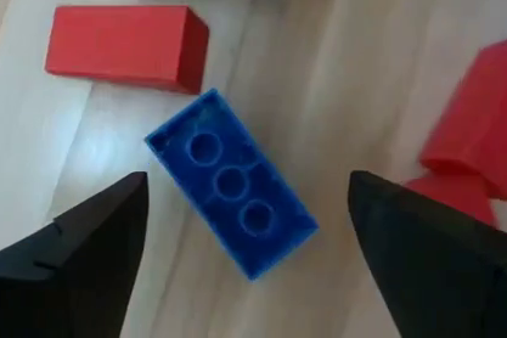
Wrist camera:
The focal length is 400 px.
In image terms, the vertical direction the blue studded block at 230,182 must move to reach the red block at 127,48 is up.
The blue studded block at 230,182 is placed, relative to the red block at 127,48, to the right in this shot.
